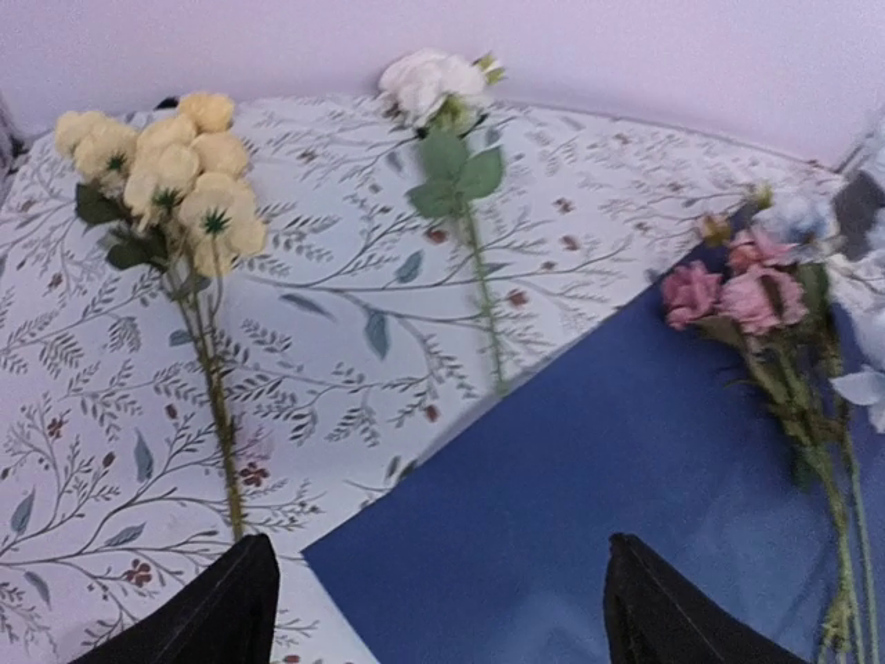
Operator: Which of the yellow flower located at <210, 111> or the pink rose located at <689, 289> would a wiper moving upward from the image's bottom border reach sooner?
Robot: the pink rose
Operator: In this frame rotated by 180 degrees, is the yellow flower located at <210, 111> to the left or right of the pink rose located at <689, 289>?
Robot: right
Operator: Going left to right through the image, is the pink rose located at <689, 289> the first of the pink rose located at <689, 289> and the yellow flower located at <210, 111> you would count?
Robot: no
